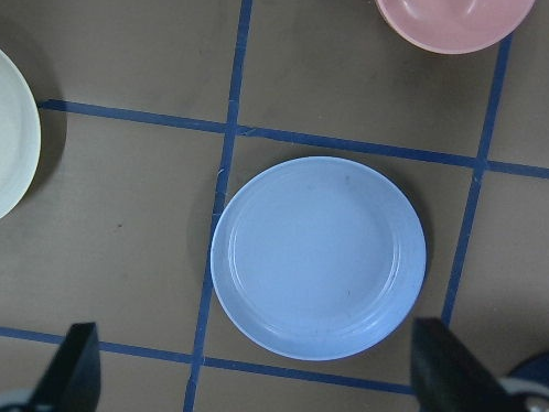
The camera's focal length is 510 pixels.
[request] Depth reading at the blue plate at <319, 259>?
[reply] 50.3 cm
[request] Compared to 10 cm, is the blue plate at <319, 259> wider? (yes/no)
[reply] yes
